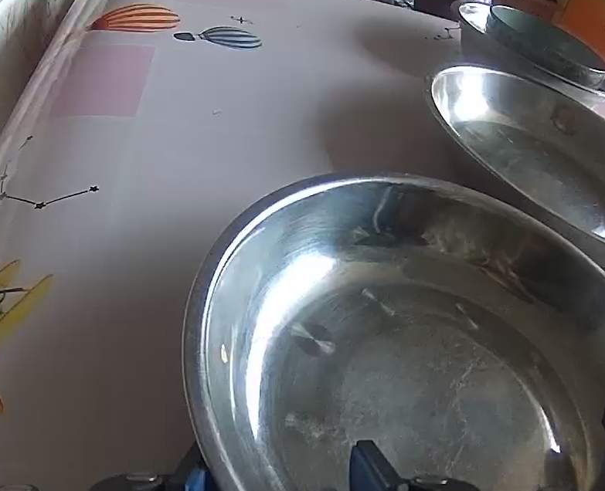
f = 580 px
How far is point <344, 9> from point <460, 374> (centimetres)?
~41.9 centimetres
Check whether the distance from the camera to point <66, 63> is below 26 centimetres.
no
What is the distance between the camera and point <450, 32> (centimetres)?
~54.6 centimetres
